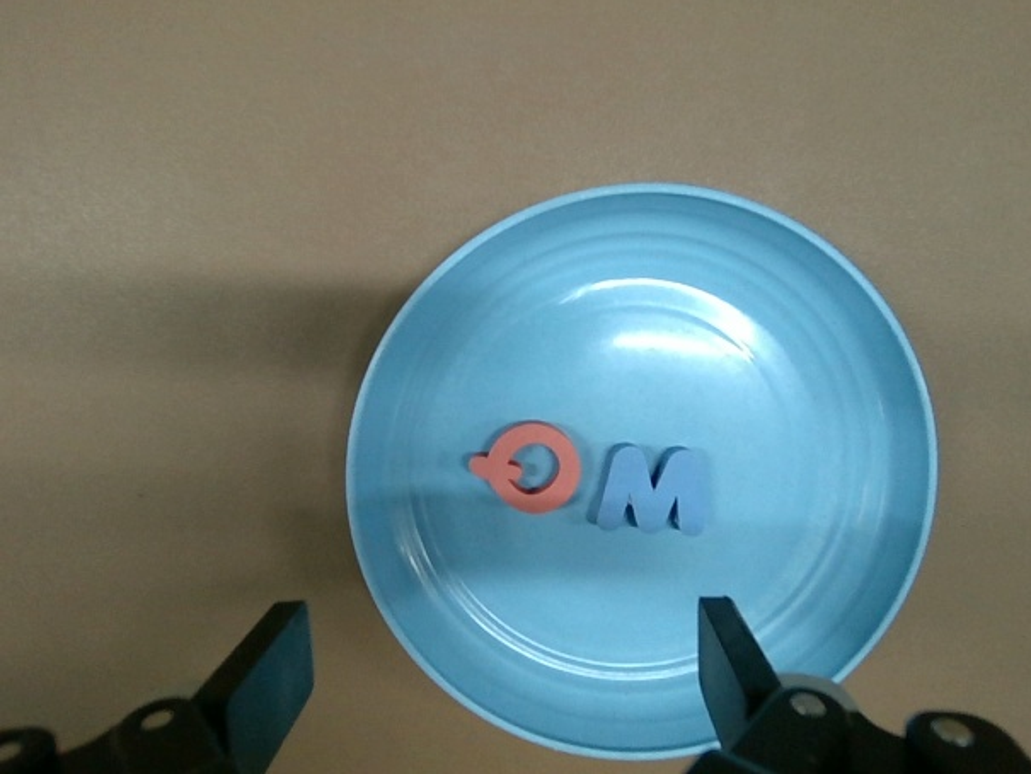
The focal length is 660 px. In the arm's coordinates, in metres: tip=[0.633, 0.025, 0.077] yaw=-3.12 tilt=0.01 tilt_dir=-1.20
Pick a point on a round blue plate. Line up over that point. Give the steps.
Round blue plate: at (852, 381)
Spot straight below the gripper: (517, 514)
Offset right in the image ≈ 0.120 m
Offset up in the image ≈ 0.046 m
Image right, in the arm's axes = (cos(yaw), sin(yaw)) = (cos(-3.12), sin(-3.12)) = (-1.000, -0.022)
Image up, in the arm's axes = (-sin(yaw), cos(yaw)) = (0.022, -1.000)
Move = offset right * image right + offset up * image up = 0.120 * (-1.000, -0.022) + 0.046 * (0.022, -1.000) = (-0.119, -0.049) m
New position = tip + move = (0.633, 0.025) + (-0.119, -0.049) = (0.514, -0.024) m
Distance to move = sqrt((-0.119)^2 + (-0.049)^2) = 0.129 m
Already lined up (within 0.02 m)? 0.129 >= 0.02, so no
